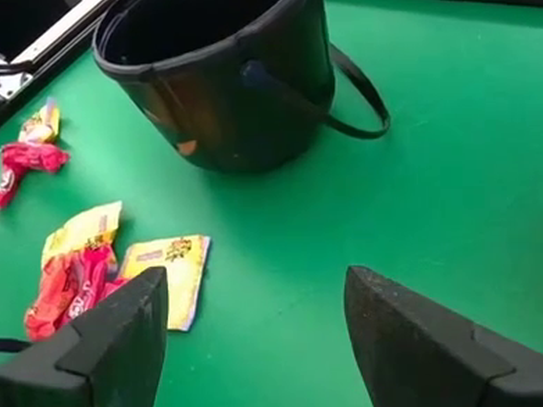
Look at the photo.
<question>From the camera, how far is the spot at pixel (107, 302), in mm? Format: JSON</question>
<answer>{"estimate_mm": 81}</answer>
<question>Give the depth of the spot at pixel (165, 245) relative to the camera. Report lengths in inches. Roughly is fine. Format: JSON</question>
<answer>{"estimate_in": 14}</answer>
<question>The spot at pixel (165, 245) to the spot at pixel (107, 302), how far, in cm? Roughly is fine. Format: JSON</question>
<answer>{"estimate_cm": 28}</answer>
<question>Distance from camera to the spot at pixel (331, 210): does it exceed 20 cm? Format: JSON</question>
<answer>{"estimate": true}</answer>
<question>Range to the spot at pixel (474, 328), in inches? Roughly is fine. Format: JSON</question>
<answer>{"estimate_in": 3}</answer>
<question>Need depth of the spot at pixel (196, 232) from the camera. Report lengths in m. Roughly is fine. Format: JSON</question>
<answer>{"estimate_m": 0.36}</answer>
